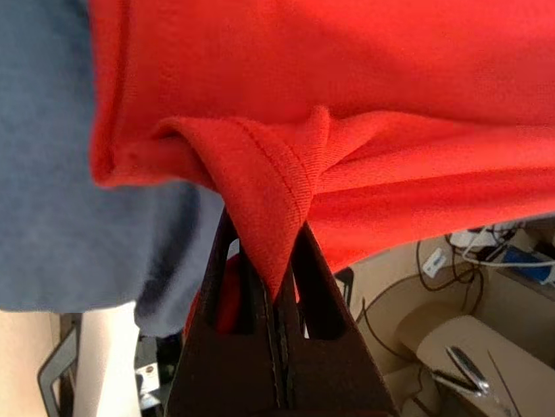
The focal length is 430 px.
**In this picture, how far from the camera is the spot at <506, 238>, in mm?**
Roughly 1448 millimeters

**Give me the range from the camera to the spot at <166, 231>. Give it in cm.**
Roughly 19.5 centimeters

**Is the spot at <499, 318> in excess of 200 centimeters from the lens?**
No

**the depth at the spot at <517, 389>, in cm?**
Roughly 111.4 centimeters

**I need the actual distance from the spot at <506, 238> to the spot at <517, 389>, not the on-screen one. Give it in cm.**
Roughly 50.2 centimeters

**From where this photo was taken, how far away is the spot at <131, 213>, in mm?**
Roughly 167 millimeters

